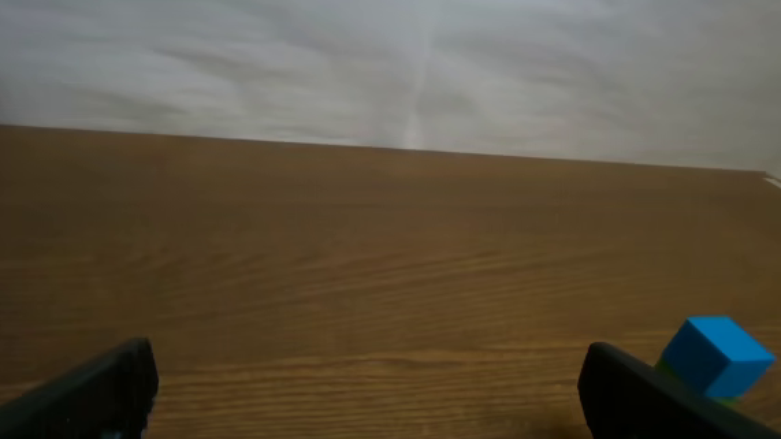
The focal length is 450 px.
> how far sideways is the blue block from the tool tip
I need it in centimetres.
17.2 to the right
> depth of the blue block
I need it in centimetres. Leave out the unit.
22.1
